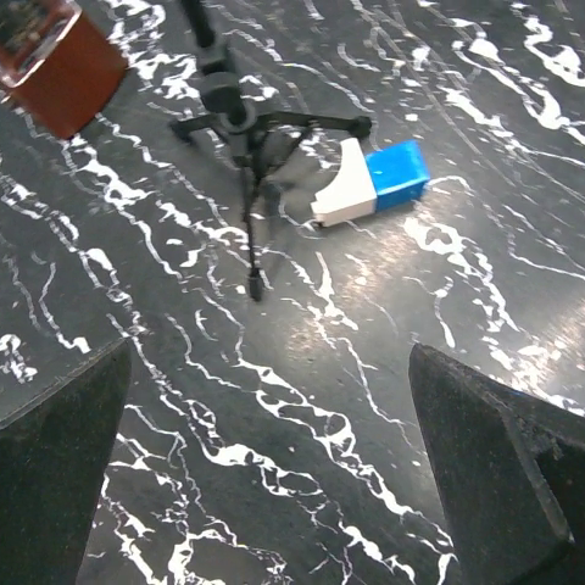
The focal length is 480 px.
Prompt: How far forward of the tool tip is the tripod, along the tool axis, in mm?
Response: 177

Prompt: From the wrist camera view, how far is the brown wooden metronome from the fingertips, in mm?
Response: 340

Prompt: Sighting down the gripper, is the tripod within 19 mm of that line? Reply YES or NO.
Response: NO

